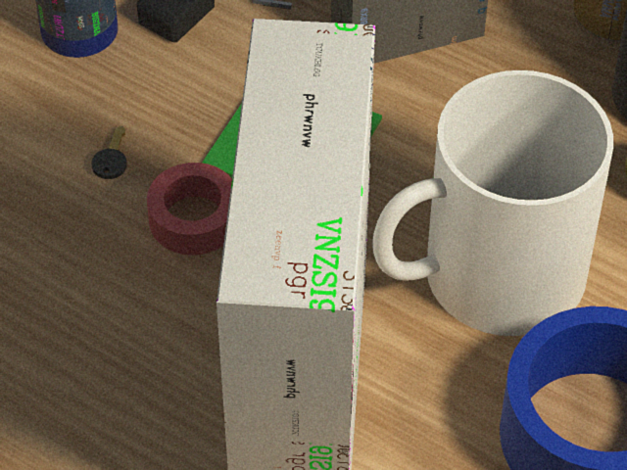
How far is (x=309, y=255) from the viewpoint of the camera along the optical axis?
0.809 m

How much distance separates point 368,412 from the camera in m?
0.992

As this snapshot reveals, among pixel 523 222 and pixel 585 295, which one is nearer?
pixel 523 222

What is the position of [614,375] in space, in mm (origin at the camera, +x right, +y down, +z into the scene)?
(159, 74, 1002)

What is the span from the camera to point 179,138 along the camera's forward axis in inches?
43.45

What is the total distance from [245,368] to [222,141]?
28.8cm

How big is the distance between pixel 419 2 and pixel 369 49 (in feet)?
0.776

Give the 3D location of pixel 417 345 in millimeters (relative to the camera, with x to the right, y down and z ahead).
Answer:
(56, 59, 1017)

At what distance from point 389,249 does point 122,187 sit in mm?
182

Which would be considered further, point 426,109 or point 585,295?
point 426,109

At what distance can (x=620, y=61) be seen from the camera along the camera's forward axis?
1.088 metres

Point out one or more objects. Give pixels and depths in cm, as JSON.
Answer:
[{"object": "box", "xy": [297, 247], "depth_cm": 81.1}, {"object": "mug", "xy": [494, 236], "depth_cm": 95.5}]

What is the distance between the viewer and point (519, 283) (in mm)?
982

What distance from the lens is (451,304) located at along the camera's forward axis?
1.022 metres

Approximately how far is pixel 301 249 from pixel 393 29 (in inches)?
13.32

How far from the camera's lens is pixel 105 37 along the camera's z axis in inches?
44.84

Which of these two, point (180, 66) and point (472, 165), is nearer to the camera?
point (472, 165)

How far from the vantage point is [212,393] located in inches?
39.33
